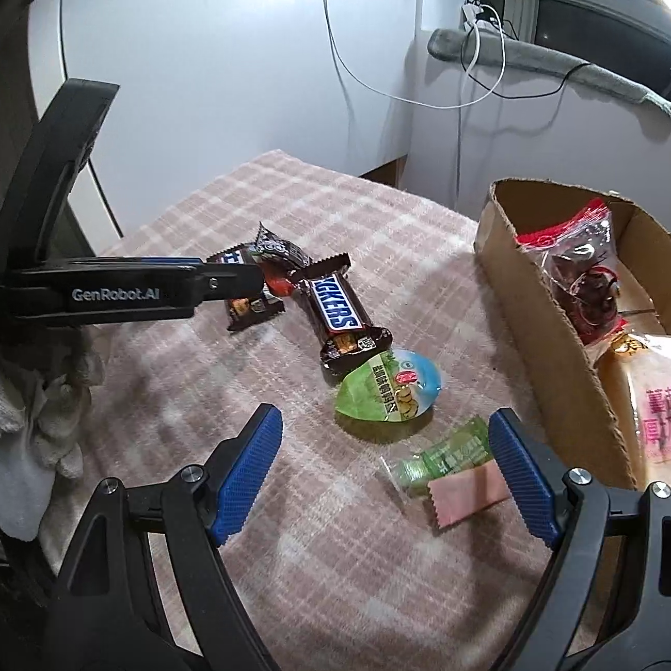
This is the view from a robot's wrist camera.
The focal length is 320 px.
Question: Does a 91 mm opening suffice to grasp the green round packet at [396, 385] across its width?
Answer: yes

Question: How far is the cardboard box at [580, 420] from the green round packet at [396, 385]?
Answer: 85 mm

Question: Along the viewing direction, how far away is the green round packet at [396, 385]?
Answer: 146 mm

